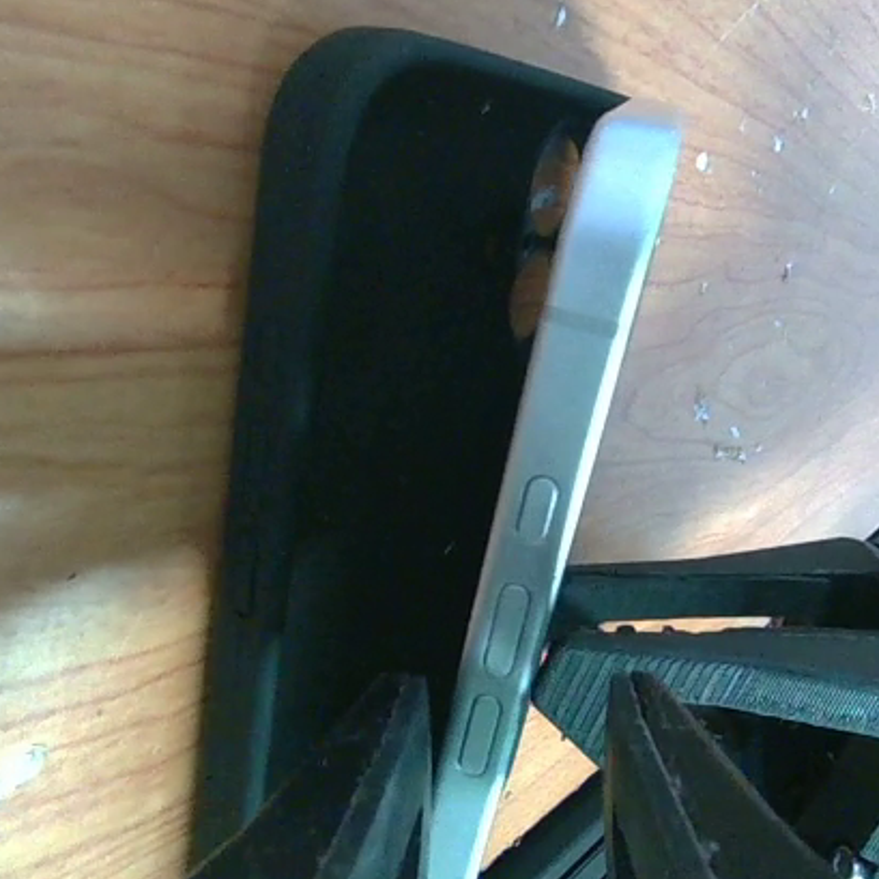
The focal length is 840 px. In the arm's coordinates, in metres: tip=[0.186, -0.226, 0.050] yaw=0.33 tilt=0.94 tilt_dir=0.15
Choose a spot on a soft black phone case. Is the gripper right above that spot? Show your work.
Soft black phone case: pixel (381, 353)
Going straight down, the gripper lands at: (309, 590)
Error right in the image ≈ 0.017 m
Error up in the image ≈ 0.029 m
Image right, in the arm's axes = (cos(yaw), sin(yaw)) = (cos(0.33), sin(0.33)) = (0.946, 0.324)
Image up, in the arm's axes = (-sin(yaw), cos(yaw)) = (-0.324, 0.946)
Move = error right · image right + error up · image up = 0.017 · (0.946, 0.324) + 0.029 · (-0.324, 0.946) = (0.007, 0.033) m
New position = tip + move = (0.186, -0.226) + (0.007, 0.033) = (0.193, -0.193) m
Length of the move = √(0.007² + 0.033²) = 0.034 m
Lined up (within 0.02 m)? 0.034 ≥ 0.02, so no
